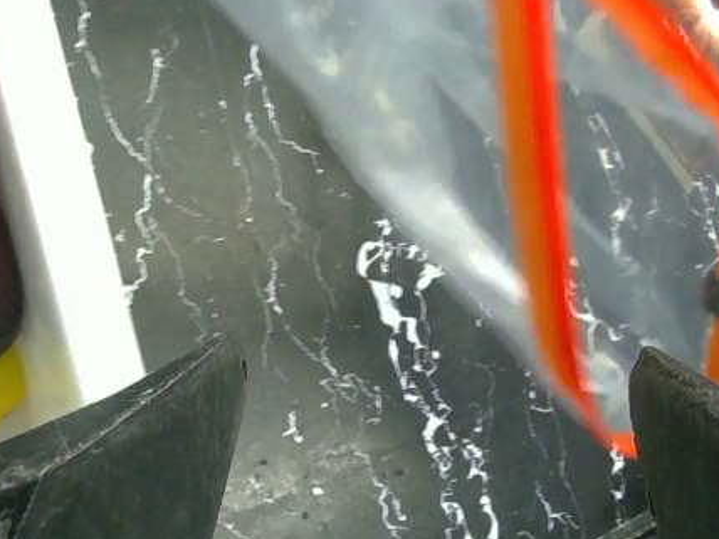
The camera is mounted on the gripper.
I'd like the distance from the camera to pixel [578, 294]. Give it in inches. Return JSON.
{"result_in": 18.0}

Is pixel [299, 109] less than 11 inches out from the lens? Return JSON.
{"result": false}

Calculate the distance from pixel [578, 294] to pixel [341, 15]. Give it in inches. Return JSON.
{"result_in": 8.8}

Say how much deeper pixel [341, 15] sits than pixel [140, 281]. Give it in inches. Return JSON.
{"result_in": 2.4}

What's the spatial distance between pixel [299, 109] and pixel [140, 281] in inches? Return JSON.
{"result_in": 4.8}

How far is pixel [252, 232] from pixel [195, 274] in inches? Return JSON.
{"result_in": 1.4}

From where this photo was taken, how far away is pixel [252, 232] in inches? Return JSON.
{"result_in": 14.6}

